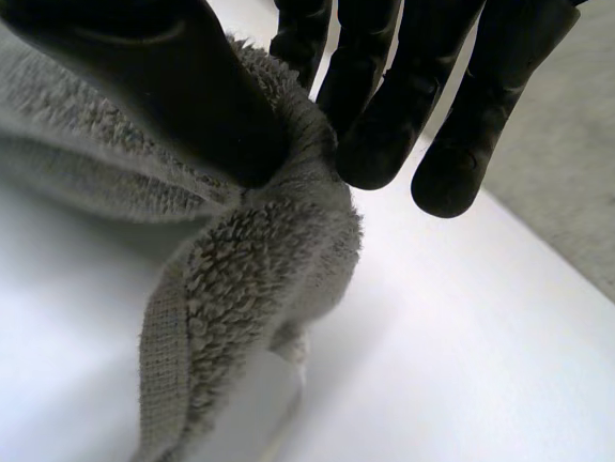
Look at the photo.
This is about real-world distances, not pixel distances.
direct distance point column 606, row 236–point column 455, row 382 ... 41.2 centimeters
camera range to point column 606, row 236 ... 58.3 centimeters
closer to camera (point column 458, row 405 vs point column 577, row 140) ... point column 458, row 405
